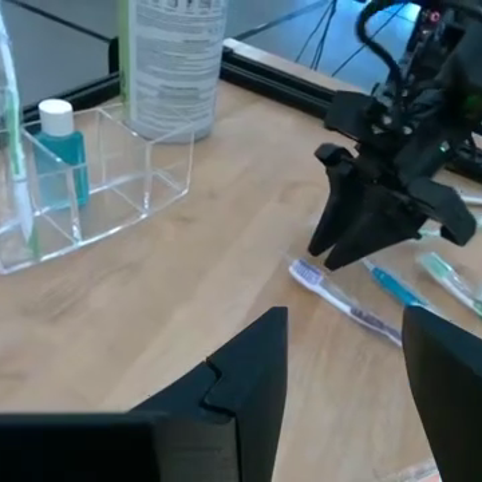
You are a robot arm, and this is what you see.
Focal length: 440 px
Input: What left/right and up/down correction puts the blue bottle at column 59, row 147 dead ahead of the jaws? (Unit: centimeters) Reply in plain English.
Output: Depth aside, aligning with the blue bottle at column 59, row 147 needs a move of 19.0 cm left and 1.5 cm up.
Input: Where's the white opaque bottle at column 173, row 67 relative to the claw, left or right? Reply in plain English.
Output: The lateral correction needed for the white opaque bottle at column 173, row 67 is to the left.
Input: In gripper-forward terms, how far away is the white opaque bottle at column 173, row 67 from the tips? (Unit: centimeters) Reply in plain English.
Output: Only counting the approach direction, the white opaque bottle at column 173, row 67 is forward of the fingertip plane by 37.8 cm.
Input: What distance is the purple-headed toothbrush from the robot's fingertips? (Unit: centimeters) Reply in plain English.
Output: Distance from the claw tips to the purple-headed toothbrush is estimated at 26.5 cm.
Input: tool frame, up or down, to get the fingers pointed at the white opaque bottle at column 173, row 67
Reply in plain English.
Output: To aim directly at the white opaque bottle at column 173, row 67, the end effector must shift, in its own frame, up.
